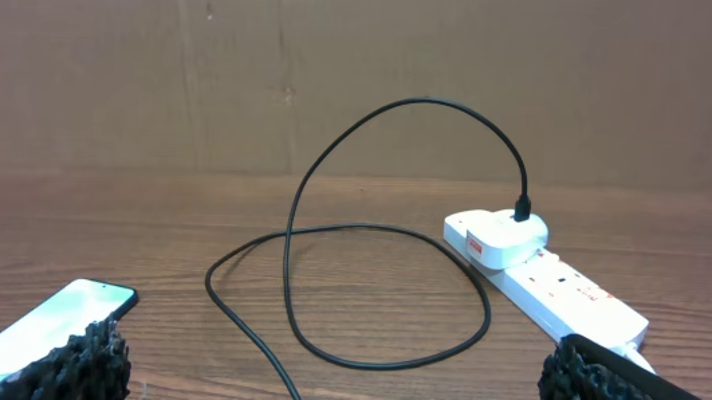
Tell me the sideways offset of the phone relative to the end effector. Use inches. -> left: 9.1 in
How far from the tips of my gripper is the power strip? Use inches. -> 12.1 in
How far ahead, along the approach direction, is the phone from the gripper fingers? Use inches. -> 9.3 in
